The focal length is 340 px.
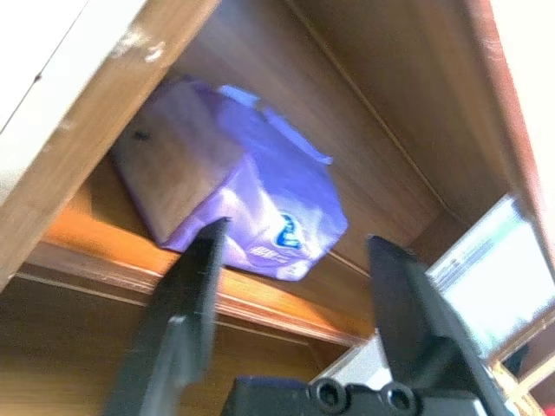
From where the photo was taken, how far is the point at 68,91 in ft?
0.242

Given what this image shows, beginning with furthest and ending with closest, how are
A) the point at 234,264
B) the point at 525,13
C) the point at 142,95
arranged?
the point at 234,264, the point at 525,13, the point at 142,95

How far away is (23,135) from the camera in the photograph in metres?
0.074

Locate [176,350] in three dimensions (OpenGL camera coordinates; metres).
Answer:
(-0.022, -0.030, -0.072)

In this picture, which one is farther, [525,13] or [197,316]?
[525,13]

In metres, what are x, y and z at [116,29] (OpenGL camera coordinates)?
(-0.034, 0.038, -0.072)

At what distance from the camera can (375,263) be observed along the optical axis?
0.390ft

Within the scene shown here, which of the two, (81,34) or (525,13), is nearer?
(81,34)

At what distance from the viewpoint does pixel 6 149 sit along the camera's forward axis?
7.4cm

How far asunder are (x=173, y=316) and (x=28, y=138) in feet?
0.168

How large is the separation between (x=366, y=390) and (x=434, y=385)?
0.034 meters

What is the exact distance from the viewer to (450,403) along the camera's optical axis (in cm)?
6.4

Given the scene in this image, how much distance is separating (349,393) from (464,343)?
0.035m

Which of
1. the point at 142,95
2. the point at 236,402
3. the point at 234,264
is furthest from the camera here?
the point at 234,264

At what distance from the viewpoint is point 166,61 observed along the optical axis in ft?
0.266

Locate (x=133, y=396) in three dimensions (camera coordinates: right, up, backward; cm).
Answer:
(-2.6, -3.4, -6.1)

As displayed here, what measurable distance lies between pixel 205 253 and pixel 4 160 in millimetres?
51

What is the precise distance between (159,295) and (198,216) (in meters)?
0.093

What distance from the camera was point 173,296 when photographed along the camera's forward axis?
0.265 ft

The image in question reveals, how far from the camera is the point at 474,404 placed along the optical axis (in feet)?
0.212

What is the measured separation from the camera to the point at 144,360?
0.068 metres

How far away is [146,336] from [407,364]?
68mm
